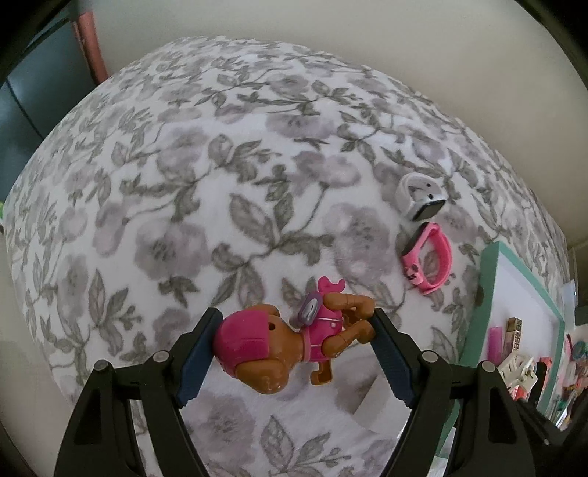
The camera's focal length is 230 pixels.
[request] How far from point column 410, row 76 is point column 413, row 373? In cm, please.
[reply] 50.2 cm
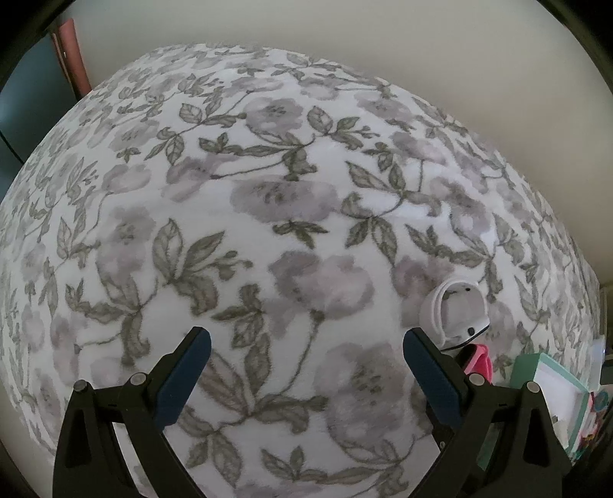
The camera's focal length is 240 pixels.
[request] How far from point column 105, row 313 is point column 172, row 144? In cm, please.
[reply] 16.4 cm
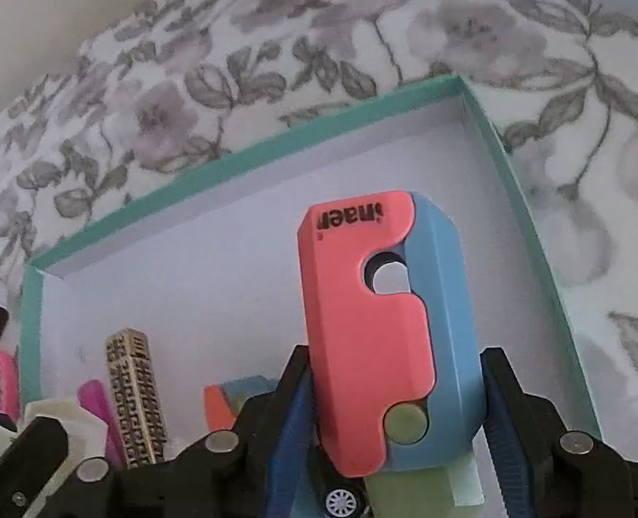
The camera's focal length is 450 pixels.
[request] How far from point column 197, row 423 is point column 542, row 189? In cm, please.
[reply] 18.8 cm
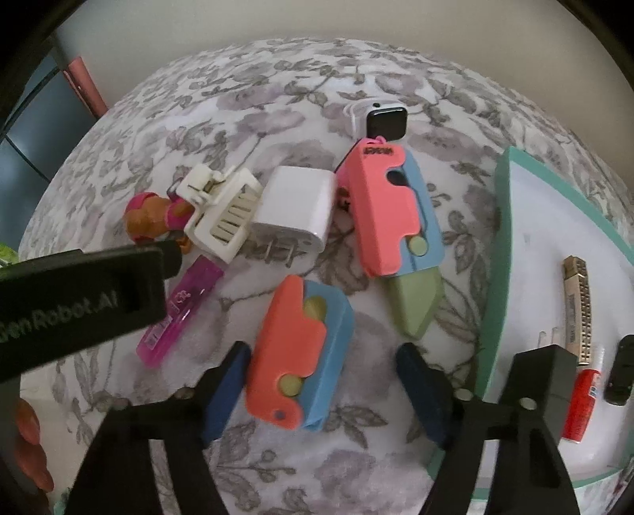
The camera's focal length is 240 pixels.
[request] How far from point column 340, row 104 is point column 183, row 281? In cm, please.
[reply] 20.5 cm
